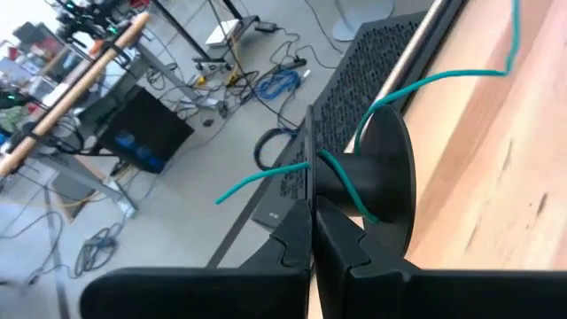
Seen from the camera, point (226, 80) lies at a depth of 238.7 centimeters.
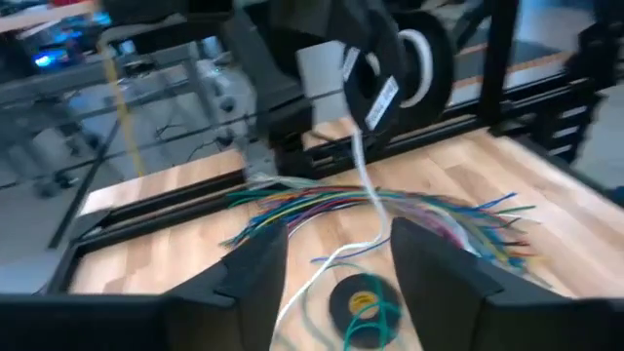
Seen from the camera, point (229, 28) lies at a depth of 47.4 centimeters.
